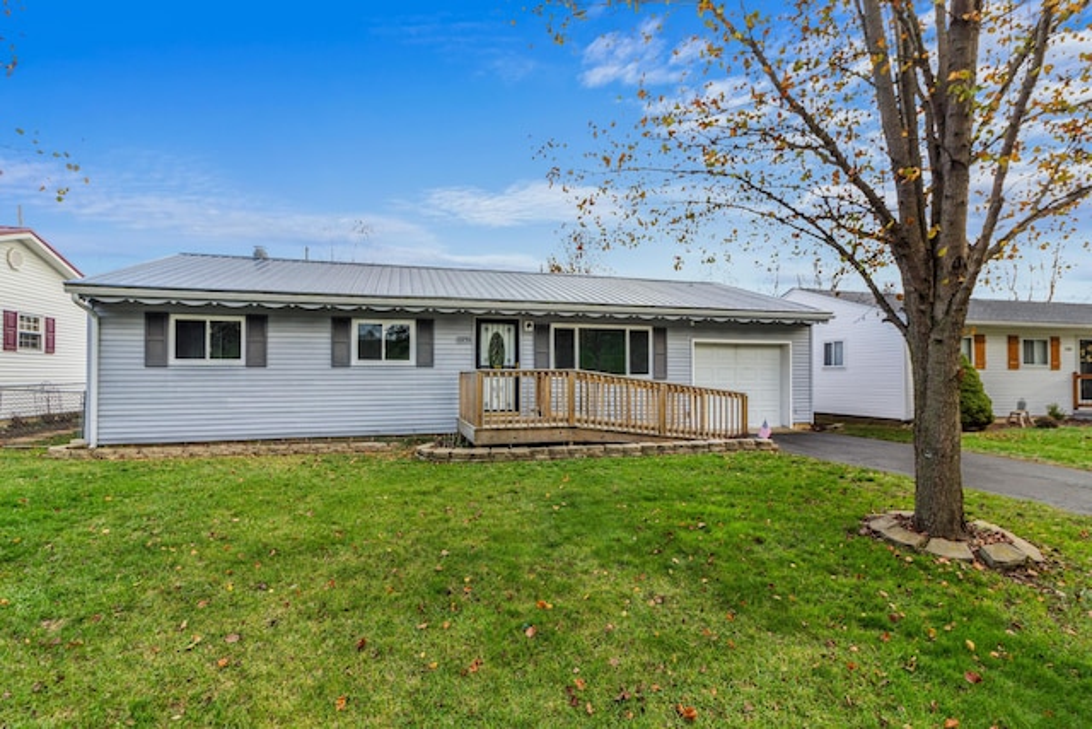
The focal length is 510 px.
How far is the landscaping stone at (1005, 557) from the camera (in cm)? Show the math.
Opposite edges: (979, 555), (1026, 555)
Physical span: about 38.7 cm
Span in pixels = 1026 - 979 = 47 px
Depth = focal length * physical span / span in pixels = 510 * 38.7 / 47 = 419.9 cm
